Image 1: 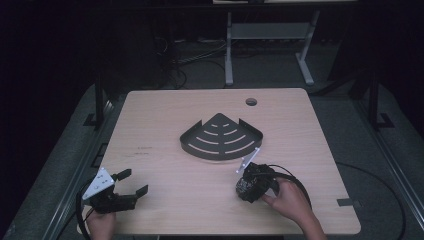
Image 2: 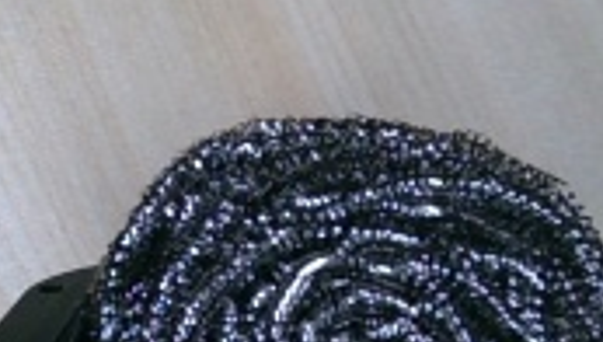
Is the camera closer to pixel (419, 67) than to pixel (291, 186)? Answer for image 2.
no
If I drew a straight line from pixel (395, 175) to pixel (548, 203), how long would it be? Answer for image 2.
1.6 centimetres
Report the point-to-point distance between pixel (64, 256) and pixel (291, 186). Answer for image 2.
6.3 centimetres
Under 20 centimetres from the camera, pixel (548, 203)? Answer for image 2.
yes
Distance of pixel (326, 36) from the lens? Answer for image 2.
13.3 centimetres
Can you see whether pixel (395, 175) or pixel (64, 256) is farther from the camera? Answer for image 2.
pixel (64, 256)
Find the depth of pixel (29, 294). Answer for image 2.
8.9 centimetres
